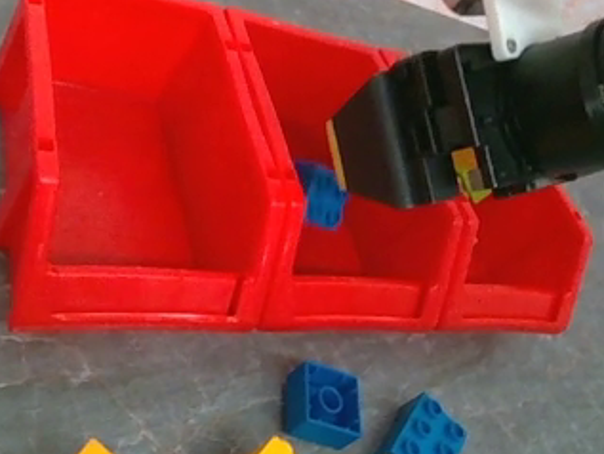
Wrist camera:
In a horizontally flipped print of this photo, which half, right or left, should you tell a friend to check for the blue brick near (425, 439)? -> Left.
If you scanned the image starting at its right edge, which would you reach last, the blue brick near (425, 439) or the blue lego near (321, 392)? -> The blue lego.
